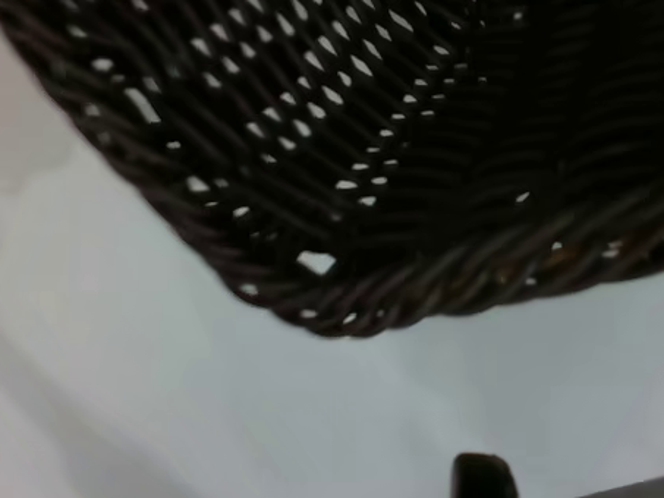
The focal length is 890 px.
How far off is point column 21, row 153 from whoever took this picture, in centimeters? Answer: 43.3 cm
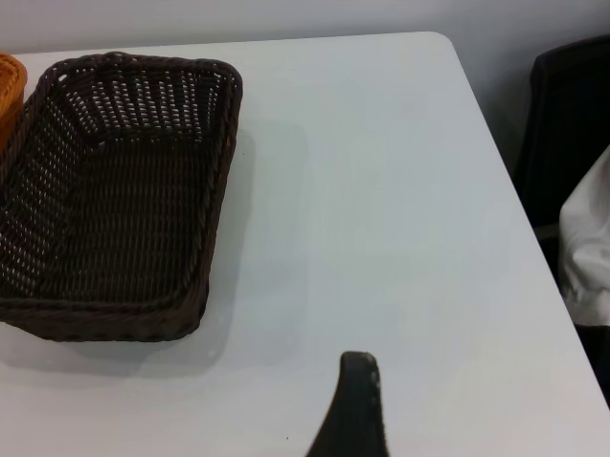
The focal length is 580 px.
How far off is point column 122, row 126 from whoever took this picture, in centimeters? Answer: 65.7 cm
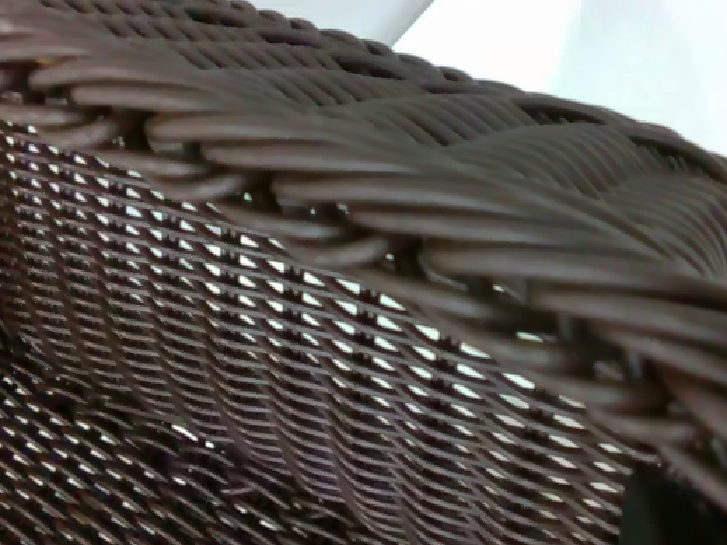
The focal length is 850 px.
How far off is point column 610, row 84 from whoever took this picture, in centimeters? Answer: 46.5 cm
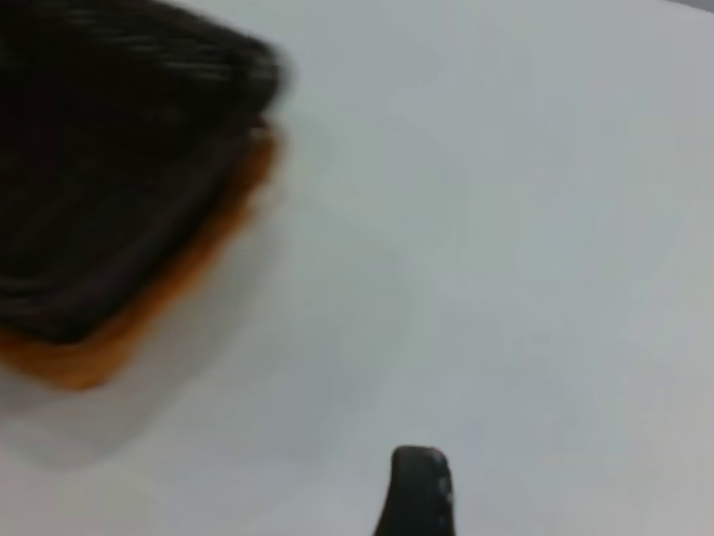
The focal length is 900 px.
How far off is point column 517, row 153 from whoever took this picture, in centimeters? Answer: 63.8 cm
